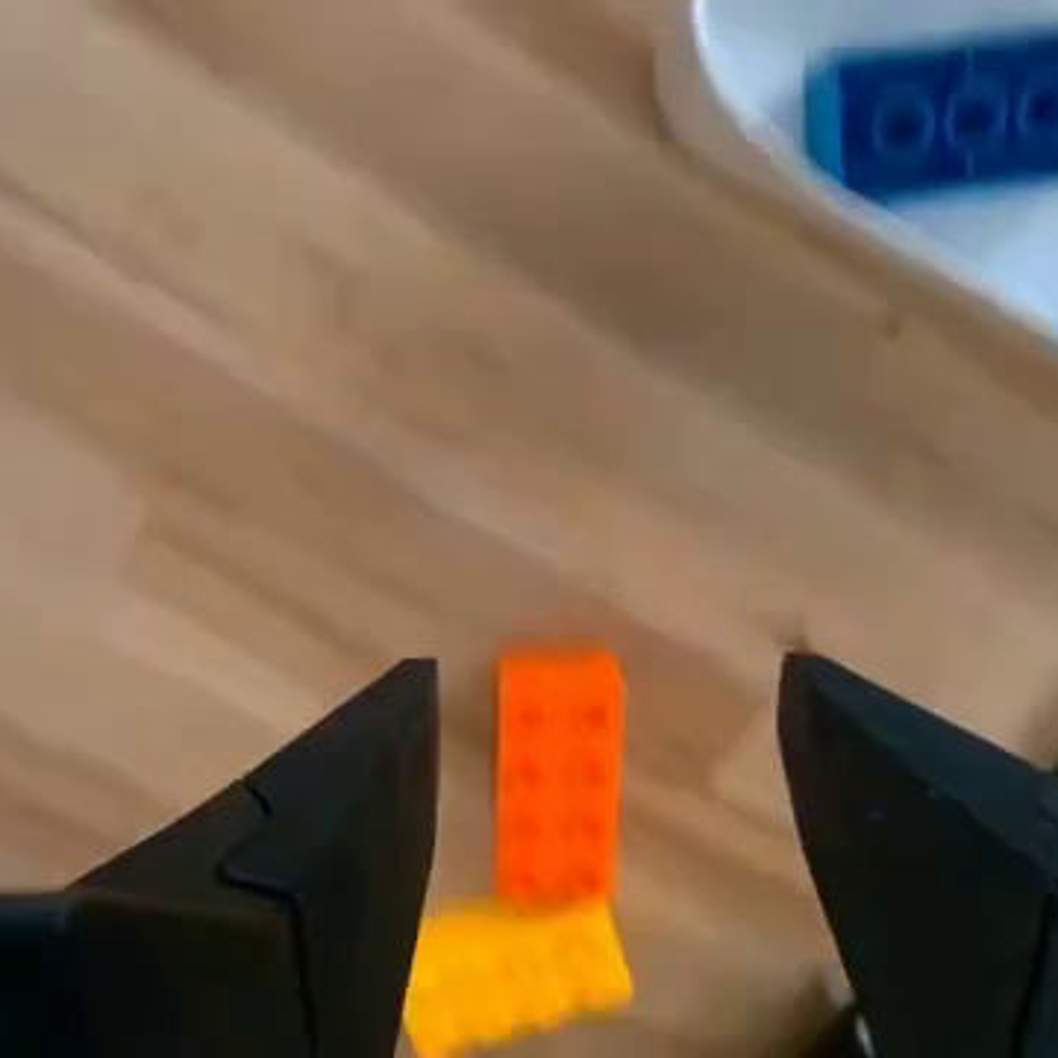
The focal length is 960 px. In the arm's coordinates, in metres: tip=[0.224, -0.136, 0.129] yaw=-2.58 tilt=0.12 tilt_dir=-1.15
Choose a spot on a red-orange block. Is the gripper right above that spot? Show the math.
Red-orange block: at (562, 771)
Going straight down, the gripper lands at: (560, 470)
Gap right in the picture ≈ 0.001 m
Gap up in the picture ≈ -0.075 m
Picture right, in the arm's axes = (cos(yaw), sin(yaw)) = (cos(-2.58), sin(-2.58)) = (-0.846, -0.533)
Picture up, in the arm's axes = (-sin(yaw), cos(yaw)) = (0.533, -0.846)
Move = gap right · picture right + gap up · picture up = 0.001 · (-0.846, -0.533) + (-0.075) · (0.533, -0.846) = (-0.041, 0.063) m
Goal = tip + move = (0.224, -0.136) + (-0.041, 0.063) = (0.183, -0.073) m
Length of the move = √((-0.041)² + 0.063²) = 0.075 m
Lined up (within 0.02 m)? 0.075 ≥ 0.02, so no
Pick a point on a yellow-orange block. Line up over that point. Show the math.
Yellow-orange block: at (512, 980)
Going straight down, the gripper lands at: (560, 470)
Gap right in the picture ≈ -0.011 m
Gap up in the picture ≈ -0.138 m
Picture right, in the arm's axes = (cos(yaw), sin(yaw)) = (cos(-2.58), sin(-2.58)) = (-0.846, -0.533)
Picture up, in the arm's axes = (-sin(yaw), cos(yaw)) = (0.533, -0.846)
Move = gap right · picture right + gap up · picture up = -0.011 · (-0.846, -0.533) + (-0.138) · (0.533, -0.846) = (-0.064, 0.123) m
Goal = tip + move = (0.224, -0.136) + (-0.064, 0.123) = (0.160, -0.013) m
Length of the move = √((-0.064)² + 0.123²) = 0.139 m
Lined up already (within 0.02 m)? 0.139 ≥ 0.02, so no
